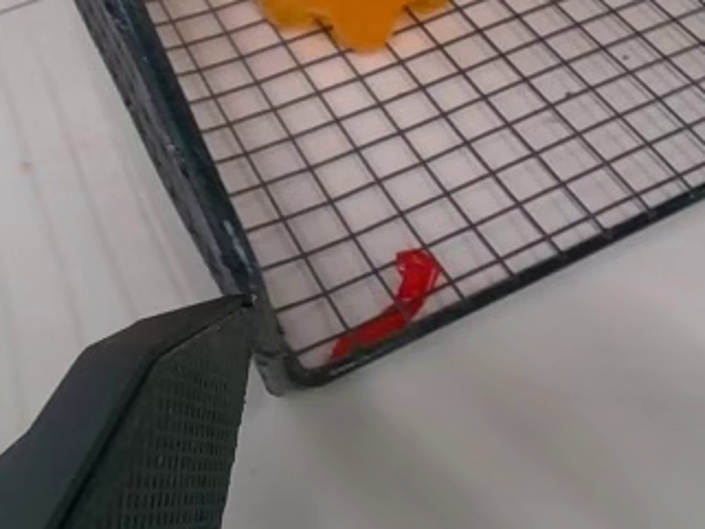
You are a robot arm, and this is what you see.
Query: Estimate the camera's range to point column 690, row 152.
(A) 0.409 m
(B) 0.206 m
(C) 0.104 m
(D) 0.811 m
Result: B
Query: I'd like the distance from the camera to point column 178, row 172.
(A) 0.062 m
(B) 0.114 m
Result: B
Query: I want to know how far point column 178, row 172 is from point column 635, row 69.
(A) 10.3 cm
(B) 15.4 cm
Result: B
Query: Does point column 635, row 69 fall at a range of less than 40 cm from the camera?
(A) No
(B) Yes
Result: B
